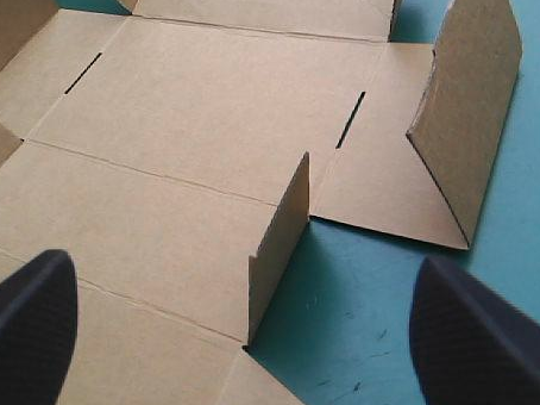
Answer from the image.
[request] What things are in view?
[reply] Brown cardboard, a blue-green surface, two dark gripper fingers
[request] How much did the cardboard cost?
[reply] I can't tell what the cardboard cost from a photo.
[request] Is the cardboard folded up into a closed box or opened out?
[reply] It is opened out mostly flat, with some flaps sticking up.
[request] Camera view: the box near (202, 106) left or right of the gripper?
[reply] left
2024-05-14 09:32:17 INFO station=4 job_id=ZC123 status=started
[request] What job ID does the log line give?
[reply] The job ID in the log line is ZC123.
